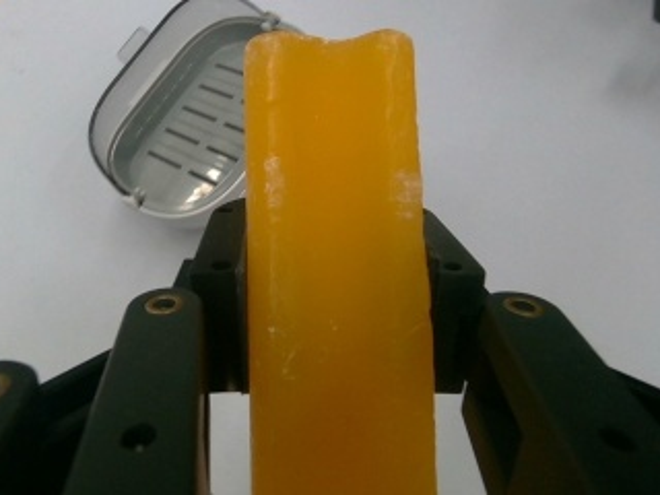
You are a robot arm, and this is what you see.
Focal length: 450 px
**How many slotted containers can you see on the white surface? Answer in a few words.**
Just one

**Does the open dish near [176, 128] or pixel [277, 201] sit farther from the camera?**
open dish near [176, 128]

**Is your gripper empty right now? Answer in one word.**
No

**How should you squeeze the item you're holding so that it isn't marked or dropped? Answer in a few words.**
Gently but firmly

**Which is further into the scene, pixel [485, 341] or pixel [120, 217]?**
pixel [120, 217]

